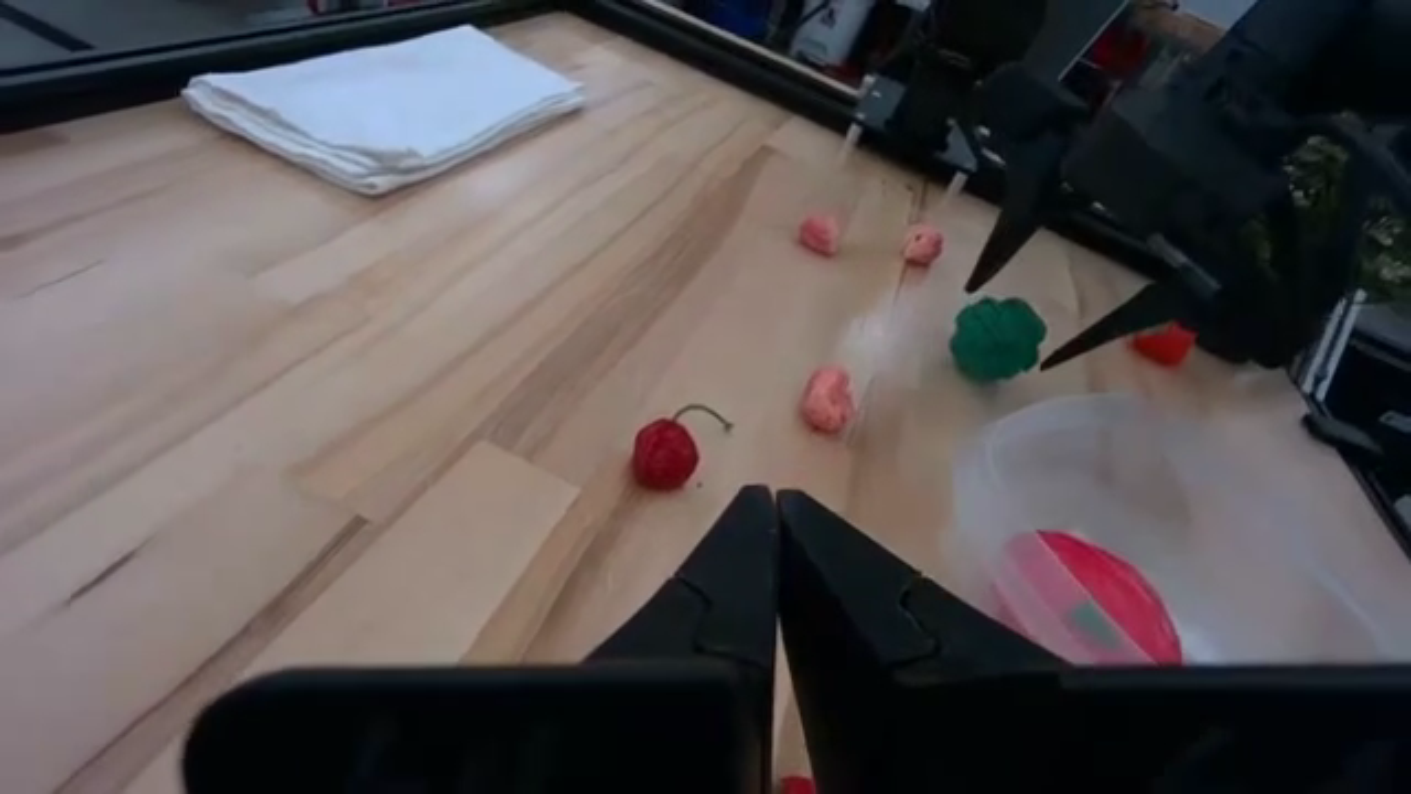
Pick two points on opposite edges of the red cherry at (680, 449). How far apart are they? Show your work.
Actual span: about 2.5 cm
Opposite edges: (648, 423), (698, 464)
Span in pixels = sqrt((698 - 648)^2 + (464 - 423)^2) = 65 px
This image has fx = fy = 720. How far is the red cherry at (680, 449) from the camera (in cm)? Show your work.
Depth = focal length * actual span / span in pixels = 720 * 2.5 / 65 = 27.7 cm
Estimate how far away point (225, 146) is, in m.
0.349
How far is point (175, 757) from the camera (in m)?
0.165
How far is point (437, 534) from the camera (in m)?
0.230
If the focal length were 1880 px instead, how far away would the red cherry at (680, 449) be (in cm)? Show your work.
Depth = focal length * actual span / span in pixels = 1880 * 2.5 / 65 = 72.3 cm
